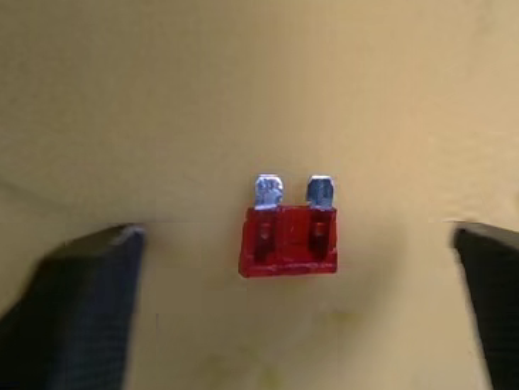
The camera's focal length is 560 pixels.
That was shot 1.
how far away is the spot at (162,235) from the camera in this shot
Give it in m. roughly 0.10 meters
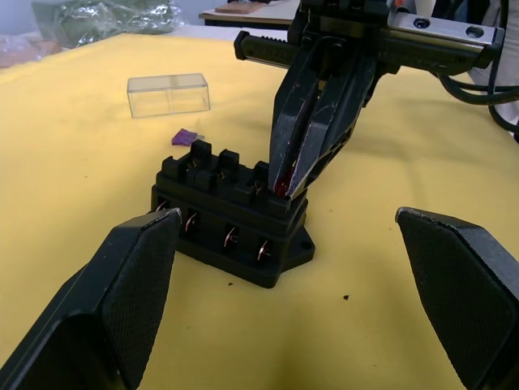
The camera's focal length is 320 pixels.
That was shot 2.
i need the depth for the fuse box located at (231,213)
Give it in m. roughly 0.13 meters
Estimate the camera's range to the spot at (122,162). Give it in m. roughly 0.21 meters
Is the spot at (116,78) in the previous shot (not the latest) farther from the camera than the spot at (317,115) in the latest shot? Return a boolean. false
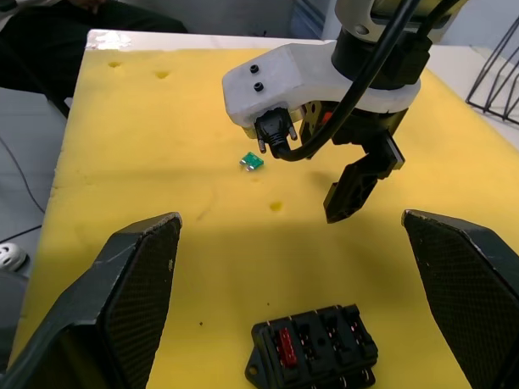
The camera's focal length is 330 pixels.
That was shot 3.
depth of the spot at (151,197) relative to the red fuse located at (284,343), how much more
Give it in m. roughly 0.10 meters
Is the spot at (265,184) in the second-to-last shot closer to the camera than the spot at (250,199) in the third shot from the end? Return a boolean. false
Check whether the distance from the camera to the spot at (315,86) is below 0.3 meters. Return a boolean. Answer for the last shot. true
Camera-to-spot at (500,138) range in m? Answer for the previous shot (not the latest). roughly 0.23 meters
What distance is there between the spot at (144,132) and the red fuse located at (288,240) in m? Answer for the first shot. roughly 0.03 meters
